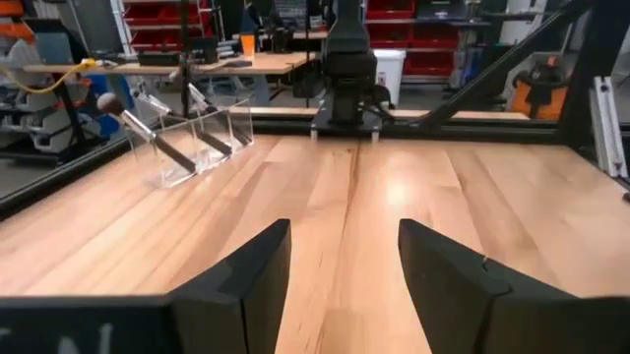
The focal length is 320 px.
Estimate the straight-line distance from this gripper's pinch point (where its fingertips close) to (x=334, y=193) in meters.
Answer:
0.292

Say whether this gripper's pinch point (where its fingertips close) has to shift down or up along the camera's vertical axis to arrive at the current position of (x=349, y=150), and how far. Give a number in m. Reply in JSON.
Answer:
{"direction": "up", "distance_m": 0.066}

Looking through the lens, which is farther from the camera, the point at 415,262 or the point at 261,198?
the point at 261,198

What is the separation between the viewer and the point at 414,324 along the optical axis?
23.1 cm

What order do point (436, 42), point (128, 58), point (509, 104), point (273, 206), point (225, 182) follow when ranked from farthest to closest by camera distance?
point (436, 42) > point (509, 104) > point (128, 58) > point (225, 182) > point (273, 206)

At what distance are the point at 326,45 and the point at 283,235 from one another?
1.569ft

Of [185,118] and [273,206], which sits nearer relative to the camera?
[273,206]

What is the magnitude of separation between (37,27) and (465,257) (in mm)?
2843

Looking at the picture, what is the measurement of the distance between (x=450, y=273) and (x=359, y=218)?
27.9 cm

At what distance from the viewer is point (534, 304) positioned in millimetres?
49

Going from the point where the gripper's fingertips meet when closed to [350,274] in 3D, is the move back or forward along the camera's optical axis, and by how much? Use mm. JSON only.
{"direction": "forward", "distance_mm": 166}

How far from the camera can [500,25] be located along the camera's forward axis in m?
3.069

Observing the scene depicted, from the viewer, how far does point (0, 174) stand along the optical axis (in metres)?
2.362

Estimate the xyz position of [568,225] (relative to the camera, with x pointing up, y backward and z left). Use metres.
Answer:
(-0.048, -0.329, -0.262)

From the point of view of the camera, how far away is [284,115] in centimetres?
63.6

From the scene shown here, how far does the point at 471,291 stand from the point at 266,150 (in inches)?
19.12

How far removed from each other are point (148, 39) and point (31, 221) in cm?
474.3

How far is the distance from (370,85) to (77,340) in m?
0.548

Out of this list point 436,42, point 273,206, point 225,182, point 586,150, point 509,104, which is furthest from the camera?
point 436,42

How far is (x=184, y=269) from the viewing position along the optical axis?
11.26 inches

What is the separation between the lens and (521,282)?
0.063 meters

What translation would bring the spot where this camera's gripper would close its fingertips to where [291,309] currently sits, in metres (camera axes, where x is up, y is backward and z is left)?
(-0.081, -0.136, 0.030)

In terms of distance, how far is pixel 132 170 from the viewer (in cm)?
47.9

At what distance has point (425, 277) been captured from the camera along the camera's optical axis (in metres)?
0.085

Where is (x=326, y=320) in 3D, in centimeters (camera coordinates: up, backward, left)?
(-10.4, -23.6, -0.6)

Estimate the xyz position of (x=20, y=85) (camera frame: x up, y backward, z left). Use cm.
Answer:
(62.0, -206.3, 194.3)

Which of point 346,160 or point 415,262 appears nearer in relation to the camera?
point 415,262
